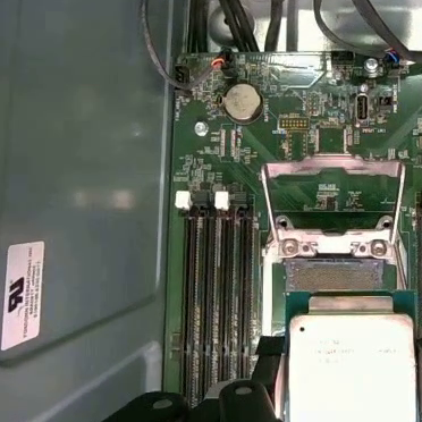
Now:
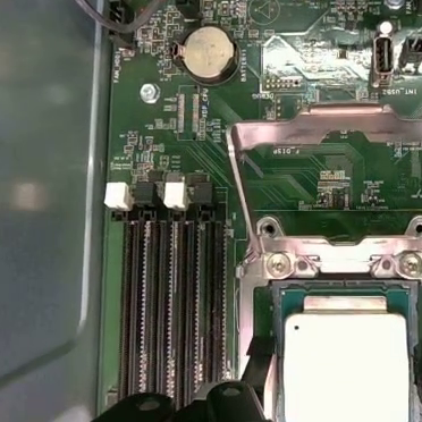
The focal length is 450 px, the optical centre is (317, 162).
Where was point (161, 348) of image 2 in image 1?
[209, 304]
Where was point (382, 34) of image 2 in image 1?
[361, 93]
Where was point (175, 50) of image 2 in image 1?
[220, 100]
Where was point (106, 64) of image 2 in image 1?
[170, 107]
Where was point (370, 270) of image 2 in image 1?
[351, 252]
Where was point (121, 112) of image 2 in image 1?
[181, 141]
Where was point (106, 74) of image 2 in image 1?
[170, 114]
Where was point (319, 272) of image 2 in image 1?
[317, 253]
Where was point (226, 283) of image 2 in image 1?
[253, 260]
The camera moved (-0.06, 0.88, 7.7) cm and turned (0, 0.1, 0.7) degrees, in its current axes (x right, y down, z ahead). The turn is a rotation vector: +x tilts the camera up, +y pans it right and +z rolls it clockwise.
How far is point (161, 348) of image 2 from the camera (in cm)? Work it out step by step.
Same point in image 1: (209, 304)
Lens distortion: small
Corrected for the turn = (209, 304) rotated by (0, -0.1, -0.7) degrees = (210, 305)
Disparity in x = 210 - 161 = 49 px
Pixels from centre = 210 - 317 = -107 px
Depth = (focal length × move right - pixels from centre × move ahead) / disparity = (450 × (-0.06) - (-107) × 7.7) / 49 = (-27 - (-823.9)) / 49 = 796.9 / 49 = 16.3 cm
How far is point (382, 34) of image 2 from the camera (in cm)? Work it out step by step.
Same point in image 1: (361, 93)
Lens distortion: small
Corrected for the turn = (361, 93) rotated by (0, -0.1, -0.7) degrees = (359, 92)
Disparity in y = 92 - 34 = 58 px
Pixels from centre = 92 - 162 = -70 px
Depth = (focal length × move down - pixels from centre × move ahead) / disparity = (450 × 0.88 - (-70) × 7.7) / 58 = (396 - (-539)) / 58 = 935 / 58 = 16.1 cm
